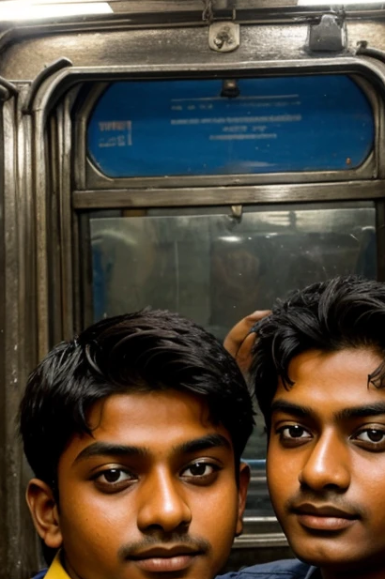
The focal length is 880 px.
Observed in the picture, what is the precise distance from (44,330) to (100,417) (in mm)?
2167

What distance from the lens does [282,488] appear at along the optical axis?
5.38 ft

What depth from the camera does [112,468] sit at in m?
1.55

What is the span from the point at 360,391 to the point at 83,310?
2492 millimetres

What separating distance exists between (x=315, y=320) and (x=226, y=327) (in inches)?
85.8

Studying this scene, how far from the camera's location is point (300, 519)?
1591mm

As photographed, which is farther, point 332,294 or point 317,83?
point 317,83

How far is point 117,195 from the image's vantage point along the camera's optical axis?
3.91m

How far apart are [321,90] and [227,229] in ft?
2.40

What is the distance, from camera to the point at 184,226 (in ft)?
13.0

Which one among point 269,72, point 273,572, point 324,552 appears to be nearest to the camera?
point 324,552

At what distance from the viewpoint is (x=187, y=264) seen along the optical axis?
13.0 feet

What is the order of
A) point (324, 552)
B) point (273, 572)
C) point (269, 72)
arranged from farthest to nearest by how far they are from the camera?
point (269, 72) > point (273, 572) > point (324, 552)

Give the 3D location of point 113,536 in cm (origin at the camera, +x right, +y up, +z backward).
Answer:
(-14, -43, -150)

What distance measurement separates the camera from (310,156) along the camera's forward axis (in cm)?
393

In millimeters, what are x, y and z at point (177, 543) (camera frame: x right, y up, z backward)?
(-25, -431, -1473)

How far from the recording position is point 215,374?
5.50 ft

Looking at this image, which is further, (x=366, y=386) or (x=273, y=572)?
(x=273, y=572)

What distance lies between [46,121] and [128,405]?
95.6 inches

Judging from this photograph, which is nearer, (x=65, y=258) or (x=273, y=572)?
(x=273, y=572)

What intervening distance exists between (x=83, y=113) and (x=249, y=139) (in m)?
0.75

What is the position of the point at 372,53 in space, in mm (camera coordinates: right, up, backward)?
(738, 965, -3710)

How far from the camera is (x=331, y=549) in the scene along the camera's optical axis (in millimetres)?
1574
